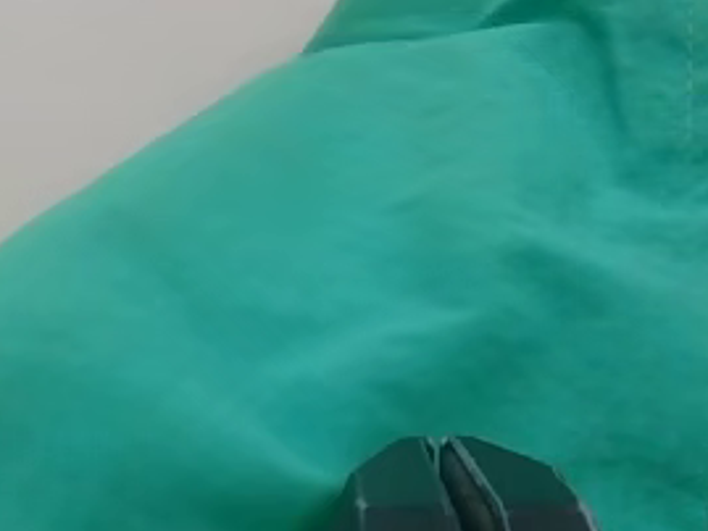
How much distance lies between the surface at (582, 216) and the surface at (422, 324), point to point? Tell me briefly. roughly 0.032 metres
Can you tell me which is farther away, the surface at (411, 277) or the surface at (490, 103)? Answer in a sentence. The surface at (490, 103) is the farther one.
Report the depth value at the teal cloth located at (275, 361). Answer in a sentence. That's 0.103 metres.
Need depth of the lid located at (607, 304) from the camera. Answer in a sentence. I can't spot any lid.
